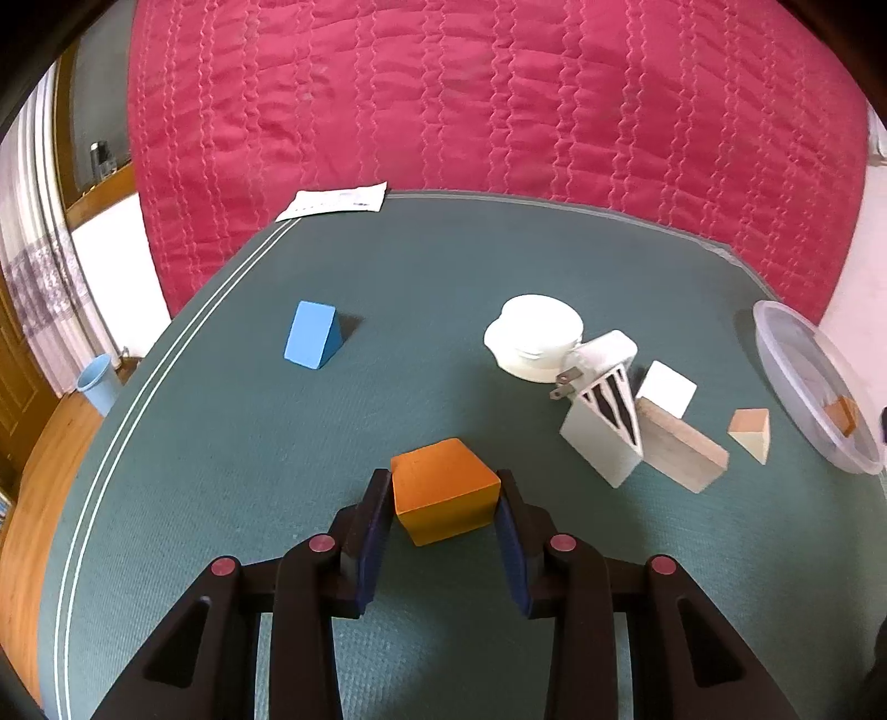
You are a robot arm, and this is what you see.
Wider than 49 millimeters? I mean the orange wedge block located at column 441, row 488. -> no
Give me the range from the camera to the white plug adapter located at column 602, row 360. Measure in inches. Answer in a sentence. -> The camera is separated from the white plug adapter located at column 602, row 360 by 6.4 inches.
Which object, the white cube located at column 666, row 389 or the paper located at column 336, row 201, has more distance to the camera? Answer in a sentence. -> Ranking the white cube located at column 666, row 389 and the paper located at column 336, row 201 by depth, the farther comes out as the paper.
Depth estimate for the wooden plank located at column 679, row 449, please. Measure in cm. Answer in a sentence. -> Looking through the camera, the wooden plank located at column 679, row 449 is about 13.2 centimeters away.
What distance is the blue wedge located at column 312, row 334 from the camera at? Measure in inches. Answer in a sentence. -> The blue wedge located at column 312, row 334 appears at a camera distance of 7.5 inches.
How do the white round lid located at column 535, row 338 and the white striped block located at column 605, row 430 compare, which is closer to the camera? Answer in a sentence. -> For the white round lid located at column 535, row 338 versus the white striped block located at column 605, row 430, closer to the camera is the white striped block.
